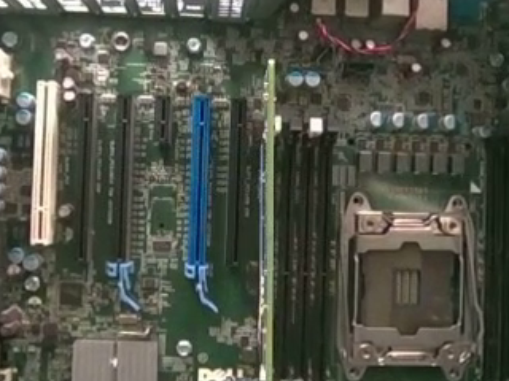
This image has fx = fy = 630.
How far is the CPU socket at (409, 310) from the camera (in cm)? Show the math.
True size ≈ 8.3 cm
Opposite edges: (409, 213), (409, 365)
Apparent size = 365 - 213 = 152 px
Distance = focal length · true size / apparent size = 630 · 8.3 / 152 = 34.4 cm
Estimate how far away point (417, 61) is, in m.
0.349
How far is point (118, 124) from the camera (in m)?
0.333
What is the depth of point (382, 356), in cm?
33.9
